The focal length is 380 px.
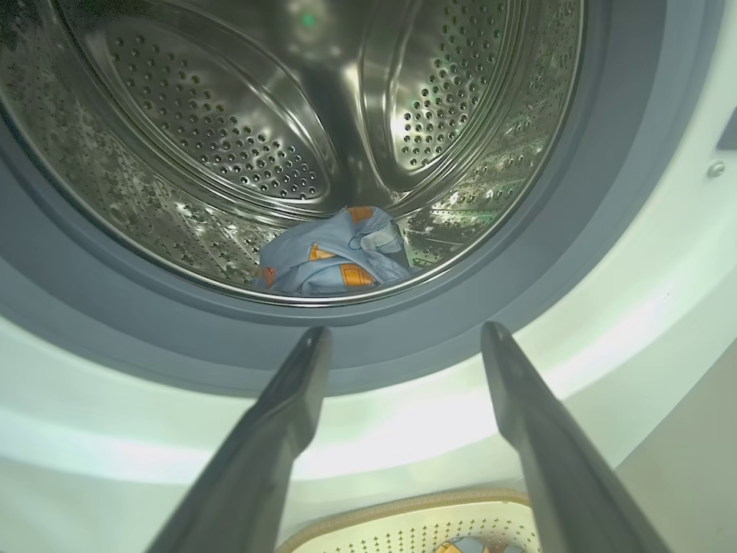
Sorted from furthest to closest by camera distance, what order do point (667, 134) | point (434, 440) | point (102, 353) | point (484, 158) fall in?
point (484, 158), point (434, 440), point (102, 353), point (667, 134)

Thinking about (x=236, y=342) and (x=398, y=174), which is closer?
(x=236, y=342)

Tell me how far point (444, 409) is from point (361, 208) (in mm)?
200

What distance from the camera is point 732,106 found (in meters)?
0.137

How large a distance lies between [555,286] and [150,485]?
0.899 feet

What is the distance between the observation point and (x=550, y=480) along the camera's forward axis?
6.0 cm

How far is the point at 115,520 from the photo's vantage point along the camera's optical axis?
0.275 metres

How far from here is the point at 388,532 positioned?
1.143 ft

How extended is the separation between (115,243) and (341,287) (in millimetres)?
149

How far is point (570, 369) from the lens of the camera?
0.797 ft

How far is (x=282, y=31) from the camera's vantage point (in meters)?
0.386

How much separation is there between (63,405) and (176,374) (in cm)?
6.2

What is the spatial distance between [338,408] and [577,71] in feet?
0.775

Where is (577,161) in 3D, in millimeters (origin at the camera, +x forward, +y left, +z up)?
(173, -104, 57)

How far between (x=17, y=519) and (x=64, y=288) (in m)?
0.187

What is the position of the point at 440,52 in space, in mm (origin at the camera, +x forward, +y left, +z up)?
(417, -82, 259)

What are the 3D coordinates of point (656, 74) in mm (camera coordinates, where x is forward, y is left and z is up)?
(125, -109, 77)

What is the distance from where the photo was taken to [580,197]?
0.573 feet

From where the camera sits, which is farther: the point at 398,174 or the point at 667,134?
the point at 398,174

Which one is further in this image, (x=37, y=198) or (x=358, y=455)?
(x=358, y=455)

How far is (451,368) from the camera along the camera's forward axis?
241mm

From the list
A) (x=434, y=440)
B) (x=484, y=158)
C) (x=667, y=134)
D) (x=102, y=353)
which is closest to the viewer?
(x=667, y=134)

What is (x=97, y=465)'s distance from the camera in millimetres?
235
